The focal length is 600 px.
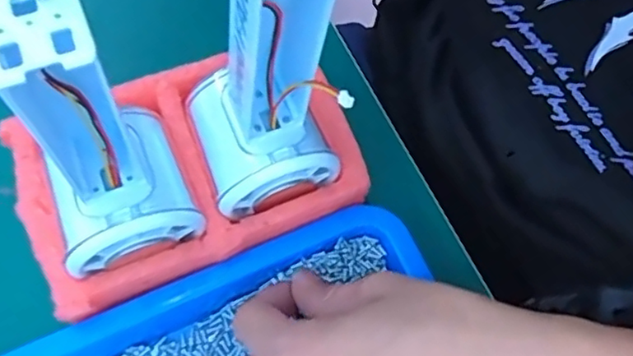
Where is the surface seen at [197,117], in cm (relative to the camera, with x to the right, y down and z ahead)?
(-5.3, -2.7, 26.8)

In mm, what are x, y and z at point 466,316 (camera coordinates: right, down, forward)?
(50, 46, 202)

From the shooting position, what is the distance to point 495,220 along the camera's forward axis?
381 millimetres

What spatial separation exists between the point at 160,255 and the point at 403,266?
11.1 cm

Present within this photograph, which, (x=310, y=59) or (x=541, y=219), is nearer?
(x=310, y=59)

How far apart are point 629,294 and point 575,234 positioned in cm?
10.1

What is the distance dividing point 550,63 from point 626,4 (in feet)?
0.162

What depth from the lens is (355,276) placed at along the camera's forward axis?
0.284m

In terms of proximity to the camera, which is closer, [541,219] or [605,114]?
[605,114]

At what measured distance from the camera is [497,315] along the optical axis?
201 millimetres

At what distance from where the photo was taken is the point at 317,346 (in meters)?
0.207

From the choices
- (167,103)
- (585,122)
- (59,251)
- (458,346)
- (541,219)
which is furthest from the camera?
(541,219)

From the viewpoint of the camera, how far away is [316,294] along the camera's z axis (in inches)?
10.24

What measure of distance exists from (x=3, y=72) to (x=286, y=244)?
0.516 ft

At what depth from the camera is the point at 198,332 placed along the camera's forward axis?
10.92 inches

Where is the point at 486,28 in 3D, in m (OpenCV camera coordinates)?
(0.090, -0.079, 0.314)

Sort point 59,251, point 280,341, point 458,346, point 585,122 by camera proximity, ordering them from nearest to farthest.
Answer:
point 458,346 → point 280,341 → point 59,251 → point 585,122

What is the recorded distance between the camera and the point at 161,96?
278mm

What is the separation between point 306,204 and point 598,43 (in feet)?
0.519

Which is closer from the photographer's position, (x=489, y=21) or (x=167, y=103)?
(x=167, y=103)

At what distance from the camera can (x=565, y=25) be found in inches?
11.35

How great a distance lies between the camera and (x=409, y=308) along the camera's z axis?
210 mm

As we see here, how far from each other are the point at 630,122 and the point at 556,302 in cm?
9.9
